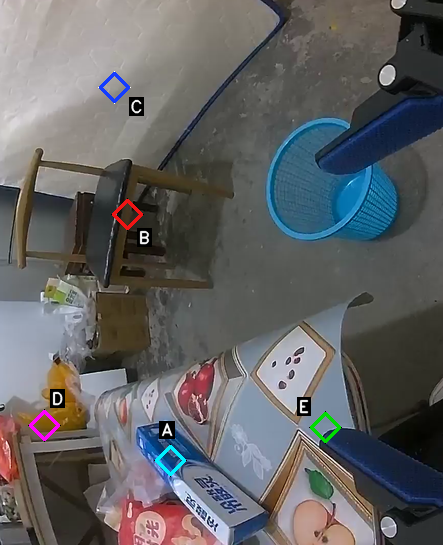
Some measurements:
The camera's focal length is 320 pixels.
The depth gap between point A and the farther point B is 61 centimeters.
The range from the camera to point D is 142 centimeters.
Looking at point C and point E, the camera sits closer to point E.
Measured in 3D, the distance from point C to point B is 68 centimeters.
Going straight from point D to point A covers 159 centimeters.
